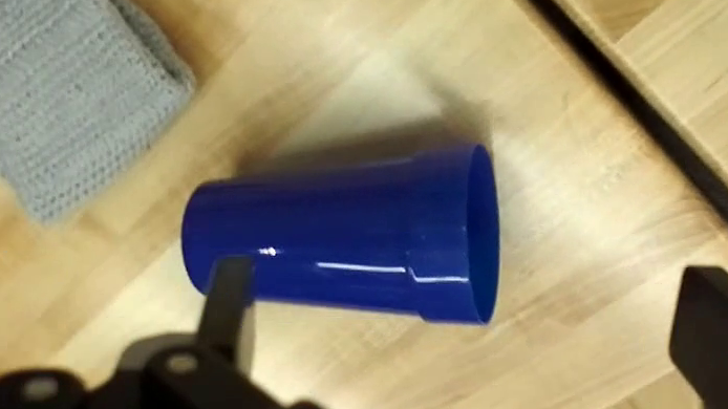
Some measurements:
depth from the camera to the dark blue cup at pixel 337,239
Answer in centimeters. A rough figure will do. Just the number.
37

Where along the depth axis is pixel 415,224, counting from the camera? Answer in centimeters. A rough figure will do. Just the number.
35

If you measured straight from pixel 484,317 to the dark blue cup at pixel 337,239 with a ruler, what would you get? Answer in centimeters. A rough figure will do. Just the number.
8

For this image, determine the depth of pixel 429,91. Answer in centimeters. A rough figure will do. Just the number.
40

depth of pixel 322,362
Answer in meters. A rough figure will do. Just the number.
0.47

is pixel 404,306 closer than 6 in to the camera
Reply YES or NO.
NO

